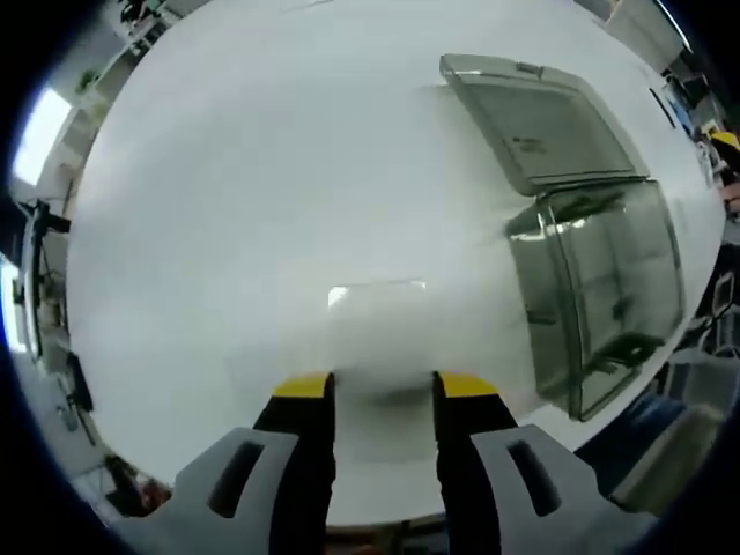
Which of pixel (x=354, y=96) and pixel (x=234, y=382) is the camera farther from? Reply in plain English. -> Of the pair pixel (x=354, y=96) and pixel (x=234, y=382), the one farther out is pixel (x=354, y=96).
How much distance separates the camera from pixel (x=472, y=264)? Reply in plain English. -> In camera coordinates, pixel (x=472, y=264) has a depth of 13.1 centimetres.
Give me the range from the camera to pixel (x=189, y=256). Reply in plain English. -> The camera sees pixel (x=189, y=256) at a depth of 13.6 centimetres.
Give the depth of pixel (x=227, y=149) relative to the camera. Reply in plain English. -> The depth at pixel (x=227, y=149) is 14.6 centimetres.
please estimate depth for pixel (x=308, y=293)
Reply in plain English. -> The camera sees pixel (x=308, y=293) at a depth of 13.1 centimetres.
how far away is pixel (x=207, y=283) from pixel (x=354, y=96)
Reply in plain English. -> The straight-line distance between pixel (x=354, y=96) and pixel (x=207, y=283) is 16.7 centimetres.
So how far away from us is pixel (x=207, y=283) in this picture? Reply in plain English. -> In camera coordinates, pixel (x=207, y=283) has a depth of 13.3 centimetres.
